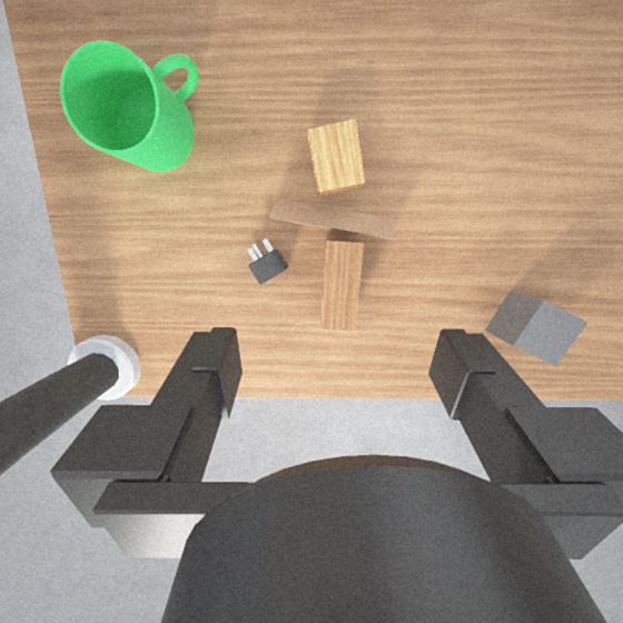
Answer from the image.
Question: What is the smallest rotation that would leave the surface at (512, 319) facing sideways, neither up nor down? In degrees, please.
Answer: 0

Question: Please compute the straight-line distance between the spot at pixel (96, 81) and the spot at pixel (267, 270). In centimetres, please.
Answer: 25

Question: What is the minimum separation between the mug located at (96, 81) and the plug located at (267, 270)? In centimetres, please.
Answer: 13

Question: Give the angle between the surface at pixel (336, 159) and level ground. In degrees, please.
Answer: 0

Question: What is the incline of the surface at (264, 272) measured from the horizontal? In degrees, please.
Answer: 2

